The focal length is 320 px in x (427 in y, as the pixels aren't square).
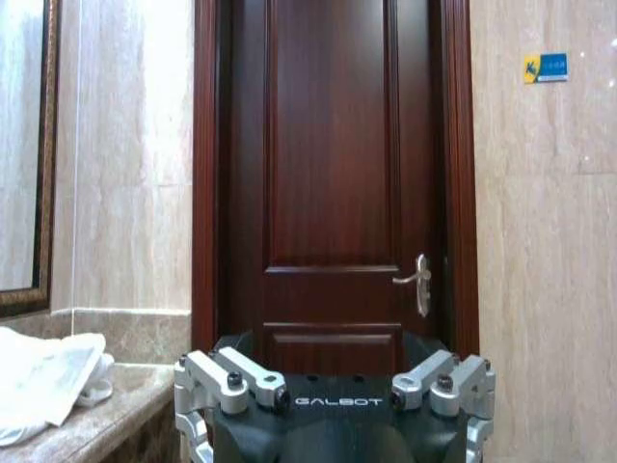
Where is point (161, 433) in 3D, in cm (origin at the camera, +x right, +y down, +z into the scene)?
(-38.9, 38.9, 81.6)

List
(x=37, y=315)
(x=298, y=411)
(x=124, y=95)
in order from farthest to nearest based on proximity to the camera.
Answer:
(x=124, y=95) → (x=37, y=315) → (x=298, y=411)

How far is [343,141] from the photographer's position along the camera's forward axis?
1.04 metres

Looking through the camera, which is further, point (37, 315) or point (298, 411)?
point (37, 315)

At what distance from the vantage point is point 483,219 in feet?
2.92

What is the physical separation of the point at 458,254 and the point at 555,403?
15.64 inches

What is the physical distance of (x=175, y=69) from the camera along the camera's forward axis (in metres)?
1.01

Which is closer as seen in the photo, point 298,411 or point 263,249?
point 298,411

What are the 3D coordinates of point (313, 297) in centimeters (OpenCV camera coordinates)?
(0.9, 15.3, 102.1)

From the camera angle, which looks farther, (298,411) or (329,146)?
(329,146)

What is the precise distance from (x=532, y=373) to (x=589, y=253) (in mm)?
295

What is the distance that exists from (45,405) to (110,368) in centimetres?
15.1

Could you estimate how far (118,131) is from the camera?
1008mm

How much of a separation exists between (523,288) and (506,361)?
15.8 centimetres

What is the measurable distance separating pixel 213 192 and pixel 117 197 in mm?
318

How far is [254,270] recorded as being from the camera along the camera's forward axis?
1.04m

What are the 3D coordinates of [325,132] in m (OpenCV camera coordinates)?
(0.048, -0.253, 1.046)

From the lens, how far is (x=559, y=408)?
0.85m

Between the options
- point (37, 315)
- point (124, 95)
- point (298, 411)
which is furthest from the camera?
point (124, 95)

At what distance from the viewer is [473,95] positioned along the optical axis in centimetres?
91.6

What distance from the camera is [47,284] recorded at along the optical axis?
0.87 m

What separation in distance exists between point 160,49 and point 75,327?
27.72 inches

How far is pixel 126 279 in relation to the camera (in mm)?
968
